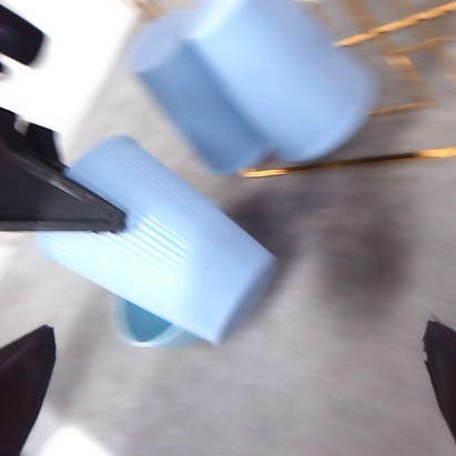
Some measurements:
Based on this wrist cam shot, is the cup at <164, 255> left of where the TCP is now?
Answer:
yes
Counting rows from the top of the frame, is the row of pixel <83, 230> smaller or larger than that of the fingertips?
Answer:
The row number is smaller for pixel <83, 230>.
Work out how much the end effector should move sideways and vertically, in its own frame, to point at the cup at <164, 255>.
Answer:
Move the gripper 37 mm to the left and 32 mm down.
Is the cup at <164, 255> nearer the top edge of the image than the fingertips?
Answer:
Yes.
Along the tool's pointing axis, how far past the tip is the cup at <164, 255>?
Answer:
Estimated 117 mm.
